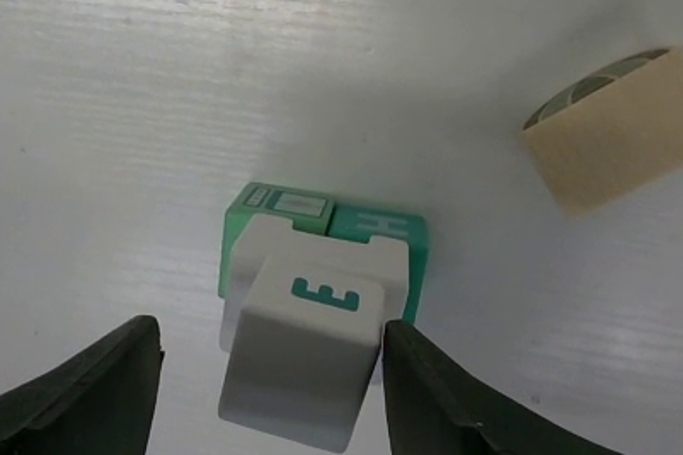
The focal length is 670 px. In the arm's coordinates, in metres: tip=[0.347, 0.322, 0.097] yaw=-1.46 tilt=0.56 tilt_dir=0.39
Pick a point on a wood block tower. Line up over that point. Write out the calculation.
Wood block tower: at (322, 297)
Spot straight below the gripper: (268, 334)
Offset right in the image ≈ 0.011 m
Offset up in the image ≈ 0.008 m
Image right, in the arm's axes = (cos(yaw), sin(yaw)) = (cos(-1.46), sin(-1.46)) = (0.111, -0.994)
Image up, in the arm's axes = (-sin(yaw), cos(yaw)) = (0.994, 0.111)
Move = offset right × image right + offset up × image up = 0.011 × (0.111, -0.994) + 0.008 × (0.994, 0.111) = (0.009, -0.010) m
Target = tip + move = (0.347, 0.322) + (0.009, -0.010) = (0.356, 0.312) m
Length of the move = √(0.009² + (-0.010)²) = 0.013 m
Lined up already (within 0.02 m)? 0.013 < 0.02, so yes
